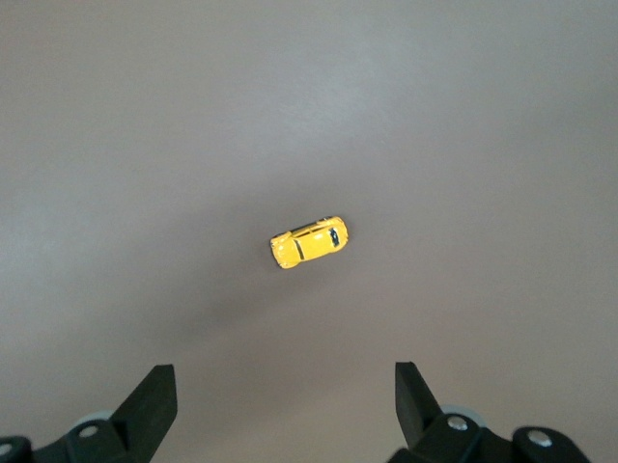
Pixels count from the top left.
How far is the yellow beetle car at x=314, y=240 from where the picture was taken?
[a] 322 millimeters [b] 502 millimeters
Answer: [b] 502 millimeters
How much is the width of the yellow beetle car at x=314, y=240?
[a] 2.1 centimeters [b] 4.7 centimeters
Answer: [b] 4.7 centimeters
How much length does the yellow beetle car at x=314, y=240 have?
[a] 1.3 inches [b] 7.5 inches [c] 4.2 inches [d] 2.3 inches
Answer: [c] 4.2 inches
